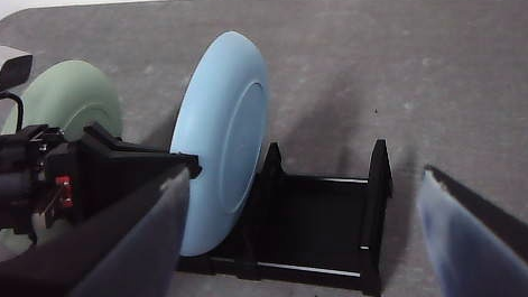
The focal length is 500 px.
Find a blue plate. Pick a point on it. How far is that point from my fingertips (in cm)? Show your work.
Where the fingertips would meet: pixel (305, 177), depth ≈ 13.4 cm
Blue plate: pixel (221, 123), depth ≈ 38.3 cm
Ahead = object depth - fingertip depth = 38.3 - 13.4 = 24.9 cm
Right of the fingertips ≈ -6.4 cm
Down from the fingertips ≈ 0.7 cm
Distance = sqrt(ahead^2 + right^2 + down^2) = sqrt(24.9^2 + (-6.4)^2 + 0.7^2) = 25.7 cm
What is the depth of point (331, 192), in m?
0.537
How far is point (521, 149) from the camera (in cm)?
53.6
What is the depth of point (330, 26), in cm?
77.9
